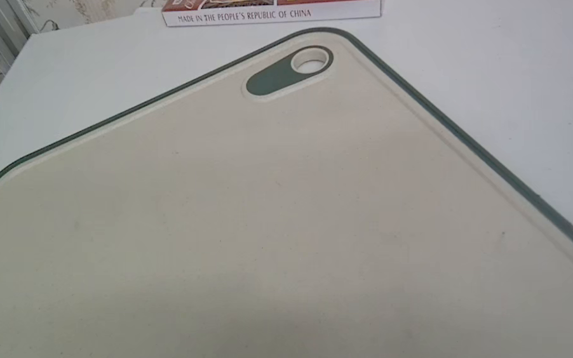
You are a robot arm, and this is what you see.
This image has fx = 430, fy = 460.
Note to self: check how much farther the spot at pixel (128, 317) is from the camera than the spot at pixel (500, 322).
1.3 inches.
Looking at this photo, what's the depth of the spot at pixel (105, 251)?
9.6 inches.
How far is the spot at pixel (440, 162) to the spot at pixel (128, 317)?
7.2 inches.
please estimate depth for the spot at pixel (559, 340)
6.8 inches.
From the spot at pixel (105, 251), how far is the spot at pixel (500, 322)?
8.0 inches.
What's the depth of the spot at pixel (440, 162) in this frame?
9.4 inches.
